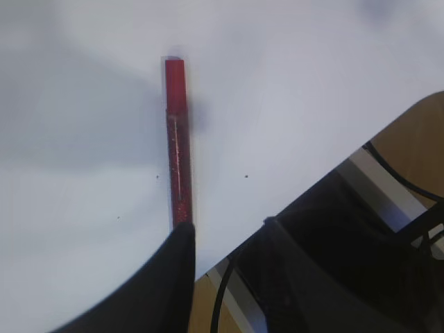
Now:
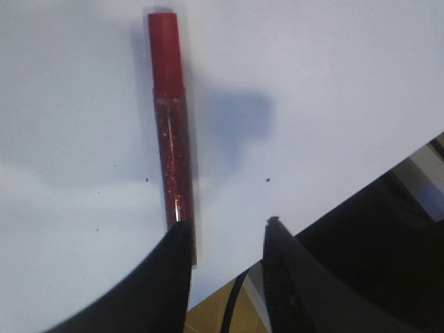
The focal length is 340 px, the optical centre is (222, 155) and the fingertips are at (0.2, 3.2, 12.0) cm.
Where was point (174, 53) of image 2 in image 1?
[181, 85]
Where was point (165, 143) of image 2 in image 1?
[173, 145]
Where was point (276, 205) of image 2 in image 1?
[254, 197]
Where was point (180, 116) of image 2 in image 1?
[184, 128]
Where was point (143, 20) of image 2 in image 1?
[161, 64]
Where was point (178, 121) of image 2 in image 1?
[182, 132]
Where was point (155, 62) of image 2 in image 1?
[169, 91]
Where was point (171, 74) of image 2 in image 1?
[179, 99]
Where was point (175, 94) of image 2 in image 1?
[181, 112]
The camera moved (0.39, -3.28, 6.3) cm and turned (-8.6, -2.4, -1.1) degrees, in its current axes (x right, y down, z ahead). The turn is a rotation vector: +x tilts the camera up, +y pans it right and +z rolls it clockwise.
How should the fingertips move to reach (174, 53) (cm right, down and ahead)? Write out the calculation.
Same point in image 1: (181, 85)
Lens distortion: small
With the camera's turn undone = (181, 85) rotated by (8.6, 2.4, 1.1) degrees = (196, 29)
Parallax in y = 29 - 53 = -24 px
Pixels from centre = 29 - 155 = -126 px
Depth = (focal length * move down - pixels from centre * move ahead) / parallax = (340 * (-3.28) - (-126) * 6.3) / (-24) = (-1115.2 - (-793.8)) / (-24) = -321.4 / (-24) = 13.4 cm
Right of the camera = (x - centre x) * depth / focal length = (174 - 222) * 13.4 / 340 = -1.9 cm
Down from the camera = (y - centre y) * depth / focal length = (53 - 155) * 13.4 / 340 = -4.0 cm
From the fingertips = (right, down, depth) - fingertips = (-1.9, -4.0, 13.4) - (0.2, 3.2, 12.0) = (-2.1, -7.2, 1.4) cm
Between the fingers? no
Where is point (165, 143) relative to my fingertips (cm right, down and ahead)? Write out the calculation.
Same point in image 1: (173, 145)
Lens distortion: small
With the camera's turn undone = (173, 145) rotated by (8.6, 2.4, 1.1) degrees = (188, 93)
Parallax in y = 93 - 143 = -50 px
Pixels from centre = 93 - 155 = -62 px
Depth = (focal length * move down - pixels from centre * move ahead) / parallax = (340 * (-3.28) - (-62) * 6.3) / (-50) = (-1115.2 - (-390.6)) / (-50) = -724.6 / (-50) = 14.5 cm
Right of the camera = (x - centre x) * depth / focal length = (165 - 222) * 14.5 / 340 = -2.4 cm
Down from the camera = (y - centre y) * depth / focal length = (143 - 155) * 14.5 / 340 = -0.5 cm
From the fingertips = (right, down, depth) - fingertips = (-2.4, -0.5, 14.5) - (0.2, 3.2, 12.0) = (-2.6, -3.7, 2.5) cm
Between the fingers? no
